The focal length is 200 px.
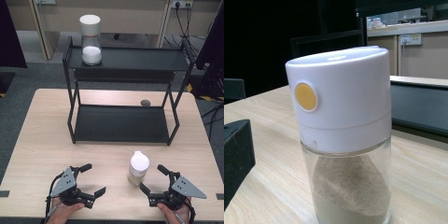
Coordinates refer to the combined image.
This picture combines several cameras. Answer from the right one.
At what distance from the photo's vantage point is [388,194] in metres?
0.14

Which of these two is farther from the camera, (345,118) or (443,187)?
(443,187)

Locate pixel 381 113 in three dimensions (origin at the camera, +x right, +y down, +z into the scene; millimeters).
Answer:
(25, 1, 112)

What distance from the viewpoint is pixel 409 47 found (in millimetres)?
1513

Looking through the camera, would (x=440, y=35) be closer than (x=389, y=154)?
No

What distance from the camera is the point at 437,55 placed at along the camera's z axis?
142.2 centimetres

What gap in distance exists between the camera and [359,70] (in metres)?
0.10

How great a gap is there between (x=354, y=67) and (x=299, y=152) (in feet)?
0.64

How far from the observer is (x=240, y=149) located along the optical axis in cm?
8.2

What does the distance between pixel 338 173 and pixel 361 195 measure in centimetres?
2.2

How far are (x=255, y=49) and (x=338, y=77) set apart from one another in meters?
1.42

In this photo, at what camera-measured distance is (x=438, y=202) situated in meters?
0.17

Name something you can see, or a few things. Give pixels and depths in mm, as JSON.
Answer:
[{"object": "jar", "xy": [344, 140], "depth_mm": 110}, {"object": "cap", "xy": [305, 97], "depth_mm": 104}]

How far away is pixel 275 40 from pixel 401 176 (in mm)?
1455

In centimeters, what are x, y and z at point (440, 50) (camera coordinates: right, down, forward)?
(71.9, -42.0, 139.8)

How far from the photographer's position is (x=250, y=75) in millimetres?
1352

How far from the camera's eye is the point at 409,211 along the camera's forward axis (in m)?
0.16

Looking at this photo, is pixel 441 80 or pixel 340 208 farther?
pixel 441 80
